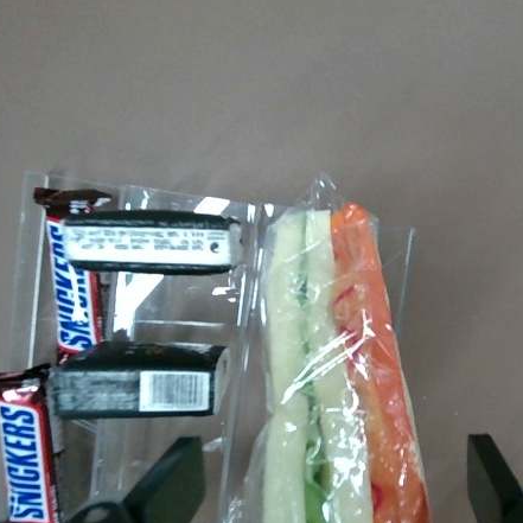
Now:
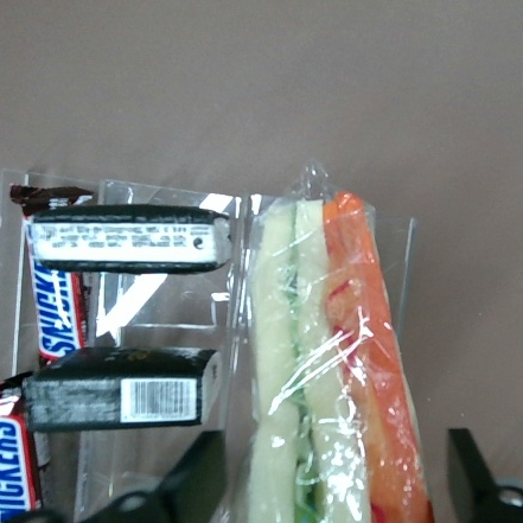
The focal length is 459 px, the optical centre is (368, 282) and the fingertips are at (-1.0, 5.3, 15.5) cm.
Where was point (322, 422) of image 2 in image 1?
[329, 411]
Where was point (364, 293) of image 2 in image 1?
[368, 297]
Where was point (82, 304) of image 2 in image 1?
[98, 300]
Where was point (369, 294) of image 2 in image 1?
[372, 298]
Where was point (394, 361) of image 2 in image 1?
[393, 358]
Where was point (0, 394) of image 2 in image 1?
[20, 384]
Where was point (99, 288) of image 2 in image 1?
[115, 286]
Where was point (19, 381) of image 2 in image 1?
[37, 372]
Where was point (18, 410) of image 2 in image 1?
[36, 400]
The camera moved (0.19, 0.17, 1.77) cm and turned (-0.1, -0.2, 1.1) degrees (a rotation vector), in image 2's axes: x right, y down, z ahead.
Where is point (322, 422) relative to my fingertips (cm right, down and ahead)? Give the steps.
Match in image 1: (329, 411)
Lens distortion: small
Without the rotation = (329, 411) rotated by (0.1, 0.2, -1.1) degrees = (333, 411)
Disparity in x = 333 − 322 = 11 px
Pixels from centre = 333 − 368 = -35 px
Depth = (focal length × move right − pixels from centre × move ahead) / disparity = (459 × 0.19 − (-35) × 1.77) / 11 = (87.21 − (-61.95)) / 11 = 149.16 / 11 = 13.6 cm
Right of the camera = (x − centre x) × depth / focal length = (322 − 368) × 13.6 / 459 = -1.4 cm
Down from the camera = (y − centre y) × depth / focal length = (422 − 282) × 13.6 / 459 = 4.1 cm
Offset = (right, down, depth) − fingertips = (-1.4, 4.1, 13.6) − (-1.0, 5.3, 15.5) = (-0.4, -1.2, -1.9) cm
Between the fingers? maybe
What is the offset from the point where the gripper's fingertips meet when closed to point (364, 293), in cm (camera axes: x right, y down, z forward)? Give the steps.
Match in image 1: (368, 297)
Lens distortion: small
Without the rotation = (368, 297) rotated by (0.1, 0.2, -1.1) degrees = (370, 296)
Disparity in x = 370 − 364 = 6 px, too small to triangulate
Depth ≈ 16.7 cm
Right of the camera = (x − centre x) × depth / focal length = (364 − 368) × 16.7 / 459 = -0.1 cm
Down from the camera = (y − centre y) × depth / focal length = (293 − 282) × 16.7 / 459 = 0.4 cm
Offset = (right, down, depth) − fingertips = (-0.1, 0.4, 16.7) − (-1.0, 5.3, 15.5) = (0.9, -4.9, 1.2) cm
Between the fingers? no
